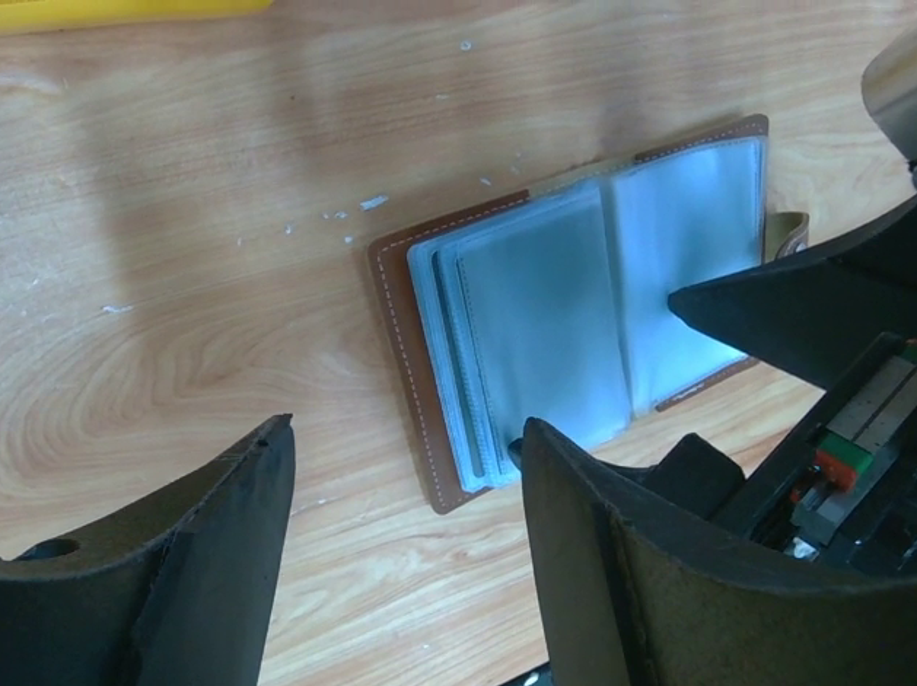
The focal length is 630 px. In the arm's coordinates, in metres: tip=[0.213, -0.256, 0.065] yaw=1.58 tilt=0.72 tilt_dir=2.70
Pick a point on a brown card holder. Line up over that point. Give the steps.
Brown card holder: pixel (785, 236)
Where the gripper would land: (340, 366)
Offset right in the picture ≈ 0.179 m
Offset up in the picture ≈ 0.039 m
Picture right, in the arm's axes = (cos(yaw), sin(yaw)) = (cos(1.58), sin(1.58)) = (-0.009, 1.000)
Picture up, in the arm's axes = (-sin(yaw), cos(yaw)) = (-1.000, -0.009)
Move = offset right × picture right + offset up × picture up = 0.179 × (-0.009, 1.000) + 0.039 × (-1.000, -0.009) = (-0.041, 0.179) m
New position = tip + move = (0.213, -0.256) + (-0.041, 0.179) = (0.172, -0.077) m
Length of the move = √((-0.041)² + 0.179²) = 0.184 m
Lined up already (within 0.02 m)? 0.184 ≥ 0.02, so no
